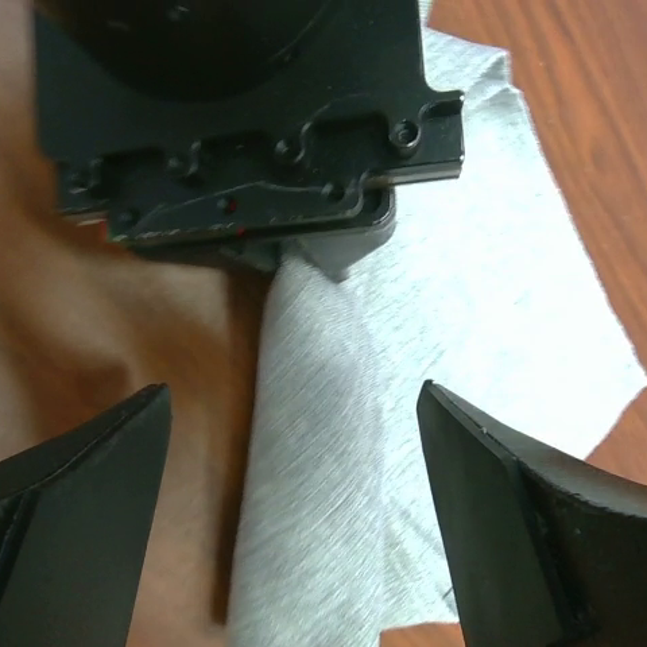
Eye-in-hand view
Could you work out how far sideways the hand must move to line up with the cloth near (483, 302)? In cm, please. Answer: 8.6 centimeters right
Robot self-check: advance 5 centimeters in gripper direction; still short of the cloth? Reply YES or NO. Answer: YES
